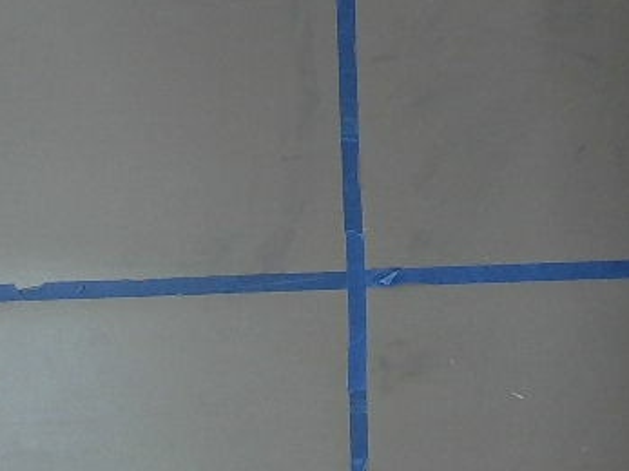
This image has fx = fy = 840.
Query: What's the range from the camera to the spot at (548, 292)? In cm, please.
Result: 47.3 centimeters.
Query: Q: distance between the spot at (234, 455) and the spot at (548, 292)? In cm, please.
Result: 19.6 centimeters.
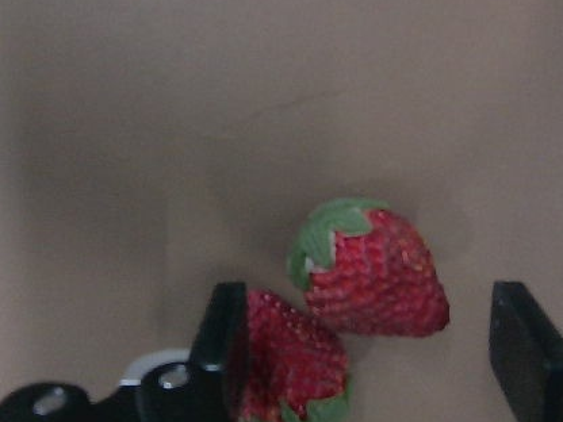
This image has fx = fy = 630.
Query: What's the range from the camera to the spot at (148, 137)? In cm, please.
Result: 15.8 centimeters.
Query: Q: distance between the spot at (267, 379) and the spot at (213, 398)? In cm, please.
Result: 4.9 centimeters.
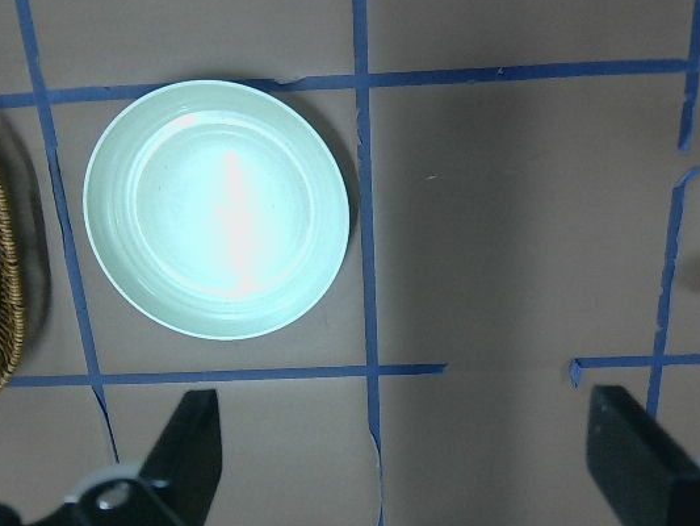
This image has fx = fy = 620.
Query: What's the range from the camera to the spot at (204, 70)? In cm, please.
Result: 44.4 centimeters.
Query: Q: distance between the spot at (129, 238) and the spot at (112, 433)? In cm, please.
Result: 18.9 centimeters.
